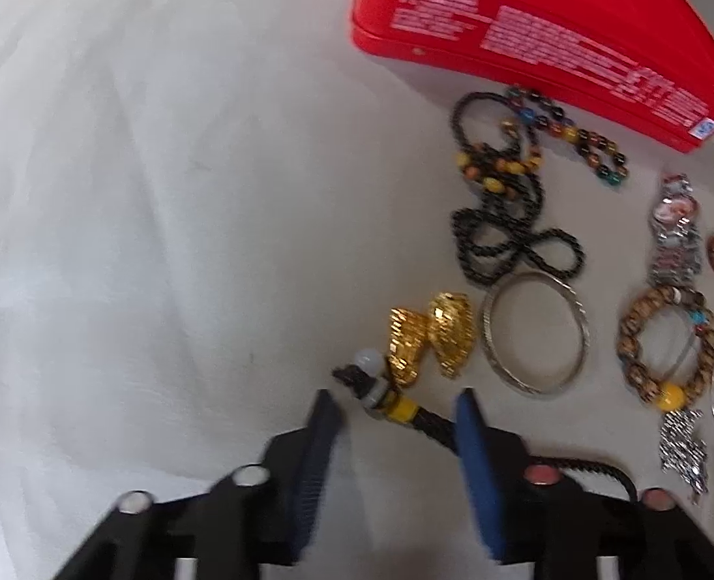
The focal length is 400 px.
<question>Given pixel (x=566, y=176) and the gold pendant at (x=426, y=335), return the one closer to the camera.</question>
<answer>the gold pendant at (x=426, y=335)</answer>
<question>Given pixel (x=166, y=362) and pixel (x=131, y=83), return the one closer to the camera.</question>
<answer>pixel (x=166, y=362)</answer>
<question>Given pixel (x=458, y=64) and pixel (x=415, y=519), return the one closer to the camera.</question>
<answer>pixel (x=415, y=519)</answer>
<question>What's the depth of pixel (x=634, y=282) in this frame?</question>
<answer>16.0 centimeters</answer>
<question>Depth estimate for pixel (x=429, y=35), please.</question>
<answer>15.8 centimeters</answer>
